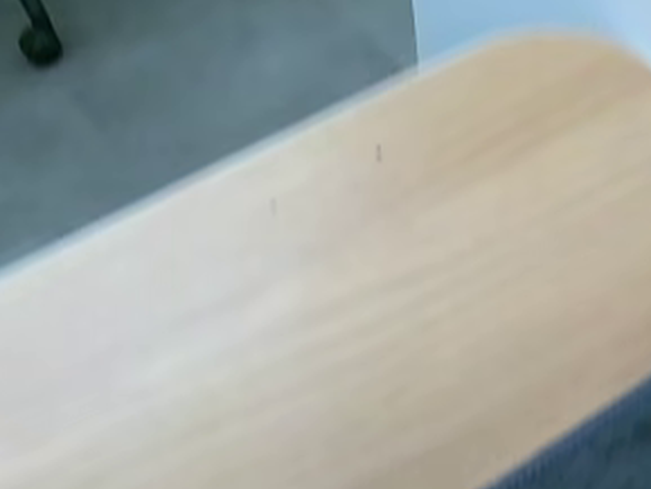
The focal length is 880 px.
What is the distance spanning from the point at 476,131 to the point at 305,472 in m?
0.135

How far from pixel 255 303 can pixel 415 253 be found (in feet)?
0.168

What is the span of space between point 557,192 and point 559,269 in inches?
1.22

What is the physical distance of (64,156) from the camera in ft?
4.580

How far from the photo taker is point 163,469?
9.31 inches

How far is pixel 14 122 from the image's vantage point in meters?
1.464

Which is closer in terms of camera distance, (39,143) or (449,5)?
(449,5)

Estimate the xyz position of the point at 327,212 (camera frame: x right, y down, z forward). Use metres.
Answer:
(0.001, -0.010, 0.287)

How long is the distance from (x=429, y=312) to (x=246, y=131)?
1.132 m

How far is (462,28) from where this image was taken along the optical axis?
42.2 cm

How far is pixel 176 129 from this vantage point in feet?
4.569

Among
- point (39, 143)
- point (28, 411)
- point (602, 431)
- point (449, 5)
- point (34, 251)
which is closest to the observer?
point (602, 431)

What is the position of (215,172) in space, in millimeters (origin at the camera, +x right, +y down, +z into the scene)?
(-36, -23, 306)

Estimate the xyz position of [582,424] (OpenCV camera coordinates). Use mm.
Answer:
(68, 48, 223)

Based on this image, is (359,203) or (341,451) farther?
(359,203)

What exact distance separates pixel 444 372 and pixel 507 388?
0.018 meters

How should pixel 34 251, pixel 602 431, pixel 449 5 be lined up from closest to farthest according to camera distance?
pixel 602 431 → pixel 449 5 → pixel 34 251

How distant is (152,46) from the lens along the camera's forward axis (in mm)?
1533

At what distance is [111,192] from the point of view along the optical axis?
4.361 feet

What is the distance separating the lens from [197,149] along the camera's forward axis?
1.356m

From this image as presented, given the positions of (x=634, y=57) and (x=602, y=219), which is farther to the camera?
(x=634, y=57)

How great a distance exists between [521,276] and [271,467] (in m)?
0.093

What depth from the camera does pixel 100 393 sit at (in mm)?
255
